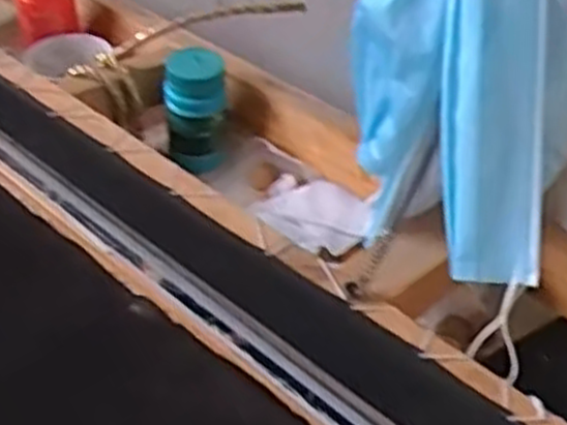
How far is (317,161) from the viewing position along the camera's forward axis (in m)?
0.600

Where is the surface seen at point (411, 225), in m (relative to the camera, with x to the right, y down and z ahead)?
(0.078, 0.008, 0.508)

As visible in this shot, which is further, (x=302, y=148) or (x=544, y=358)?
(x=302, y=148)

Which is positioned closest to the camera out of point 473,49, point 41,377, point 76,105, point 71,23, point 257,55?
point 473,49

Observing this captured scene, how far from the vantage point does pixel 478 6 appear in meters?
0.393

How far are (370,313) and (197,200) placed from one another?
0.131 meters

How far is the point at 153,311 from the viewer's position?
53.8cm

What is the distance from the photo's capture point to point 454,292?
0.531m

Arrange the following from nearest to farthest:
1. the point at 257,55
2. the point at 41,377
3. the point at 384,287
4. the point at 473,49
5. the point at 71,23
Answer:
the point at 473,49 → the point at 384,287 → the point at 41,377 → the point at 71,23 → the point at 257,55

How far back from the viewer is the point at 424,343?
0.423 meters

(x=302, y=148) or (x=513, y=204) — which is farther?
(x=302, y=148)

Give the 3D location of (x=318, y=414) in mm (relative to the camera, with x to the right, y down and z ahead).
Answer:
(20, 112, 475)

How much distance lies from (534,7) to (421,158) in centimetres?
10.9

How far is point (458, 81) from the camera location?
0.404m

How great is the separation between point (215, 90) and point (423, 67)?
22.9 cm

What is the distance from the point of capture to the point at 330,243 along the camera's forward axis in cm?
58.3

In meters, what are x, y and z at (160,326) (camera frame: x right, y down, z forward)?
(-0.077, 0.070, 0.530)

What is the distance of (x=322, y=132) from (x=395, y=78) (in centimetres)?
14.6

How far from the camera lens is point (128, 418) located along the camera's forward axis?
519 mm

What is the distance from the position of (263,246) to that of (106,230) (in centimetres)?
15.3

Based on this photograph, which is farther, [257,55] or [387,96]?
[257,55]

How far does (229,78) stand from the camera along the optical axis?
63.1cm

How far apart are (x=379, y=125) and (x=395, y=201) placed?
0.150 feet
